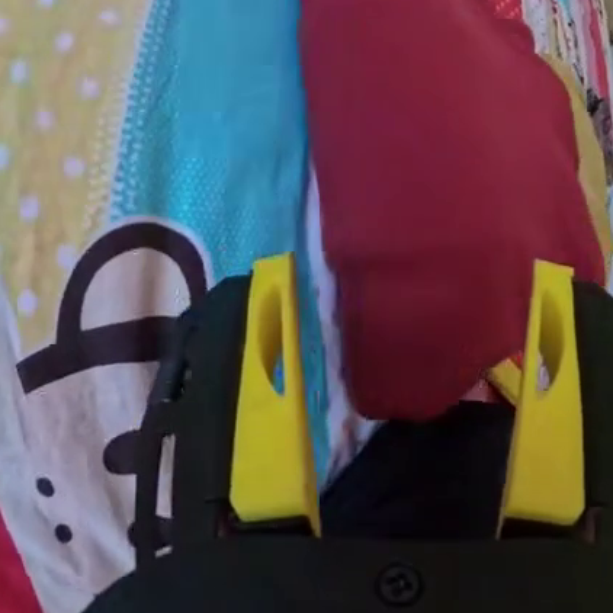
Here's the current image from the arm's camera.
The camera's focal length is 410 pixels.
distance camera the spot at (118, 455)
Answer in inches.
Its depth is about 6.4 in.
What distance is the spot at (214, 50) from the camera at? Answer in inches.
Its depth is about 6.8 in.
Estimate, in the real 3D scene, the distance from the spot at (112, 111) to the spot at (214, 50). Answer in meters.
Straight line: 0.059 m.
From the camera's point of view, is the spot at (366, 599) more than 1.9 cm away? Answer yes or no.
yes
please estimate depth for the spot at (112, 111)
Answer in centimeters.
14.9 cm, roughly.
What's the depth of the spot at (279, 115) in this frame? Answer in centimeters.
The spot at (279, 115) sits about 19.9 cm away.
